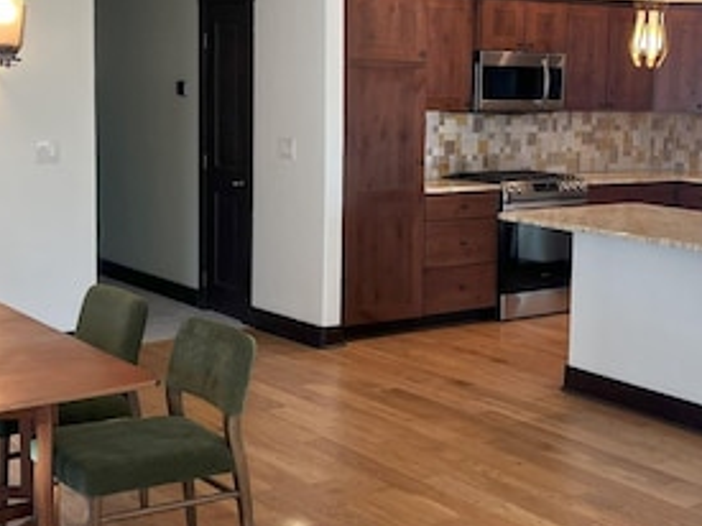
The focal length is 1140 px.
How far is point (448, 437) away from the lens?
5.19 m

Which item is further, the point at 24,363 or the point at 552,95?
the point at 552,95

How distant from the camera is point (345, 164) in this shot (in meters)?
6.80

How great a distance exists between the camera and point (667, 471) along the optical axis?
4751mm

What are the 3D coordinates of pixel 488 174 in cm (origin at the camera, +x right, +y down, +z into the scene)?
(96, -61, 786)

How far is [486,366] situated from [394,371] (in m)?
0.54

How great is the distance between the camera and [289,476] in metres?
4.72

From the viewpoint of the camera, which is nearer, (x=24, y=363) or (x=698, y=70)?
(x=24, y=363)

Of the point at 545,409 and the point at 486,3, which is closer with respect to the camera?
the point at 545,409

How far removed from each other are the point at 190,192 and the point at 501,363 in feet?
8.73

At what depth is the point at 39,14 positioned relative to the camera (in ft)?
20.7

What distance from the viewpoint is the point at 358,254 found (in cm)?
693

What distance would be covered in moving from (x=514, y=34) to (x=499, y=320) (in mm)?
1942

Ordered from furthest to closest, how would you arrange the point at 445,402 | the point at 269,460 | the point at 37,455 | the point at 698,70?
the point at 698,70 > the point at 445,402 > the point at 269,460 > the point at 37,455

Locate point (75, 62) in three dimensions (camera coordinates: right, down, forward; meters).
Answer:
(-1.52, -1.12, 6.45)

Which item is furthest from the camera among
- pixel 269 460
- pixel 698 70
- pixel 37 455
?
pixel 698 70

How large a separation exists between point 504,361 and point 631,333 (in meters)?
1.16

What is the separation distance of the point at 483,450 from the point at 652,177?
4.05m

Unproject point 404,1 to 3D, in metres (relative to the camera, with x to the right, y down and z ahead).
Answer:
(0.33, -1.60, 6.88)

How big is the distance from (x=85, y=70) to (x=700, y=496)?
4030 mm

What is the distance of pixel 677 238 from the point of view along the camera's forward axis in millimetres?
4938

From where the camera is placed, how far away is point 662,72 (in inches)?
330

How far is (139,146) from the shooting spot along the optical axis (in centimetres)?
853
